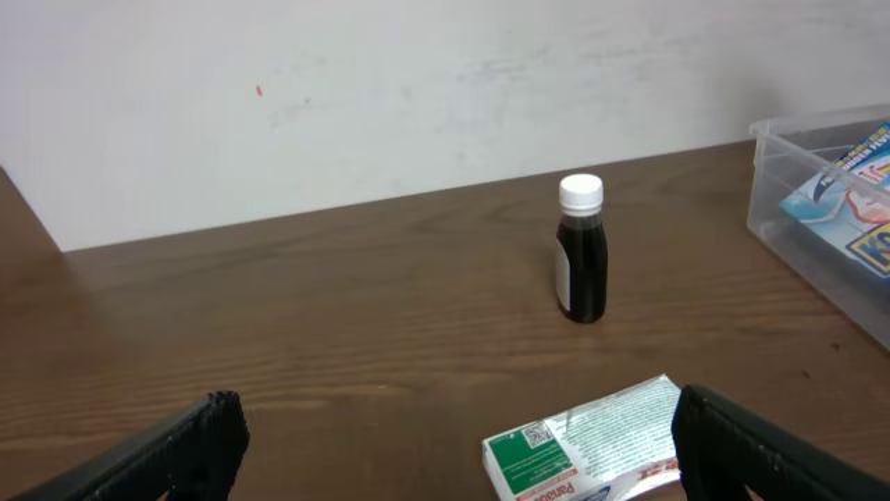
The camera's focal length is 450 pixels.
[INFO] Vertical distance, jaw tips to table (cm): 17.3
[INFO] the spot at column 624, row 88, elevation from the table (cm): 9.7
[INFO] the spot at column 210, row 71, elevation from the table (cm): 19.6
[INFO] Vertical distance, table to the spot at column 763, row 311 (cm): 0.0
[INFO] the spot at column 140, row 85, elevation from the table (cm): 19.5
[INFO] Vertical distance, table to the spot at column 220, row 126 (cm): 13.2
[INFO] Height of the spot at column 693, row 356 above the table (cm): 0.0
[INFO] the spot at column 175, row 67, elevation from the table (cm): 20.6
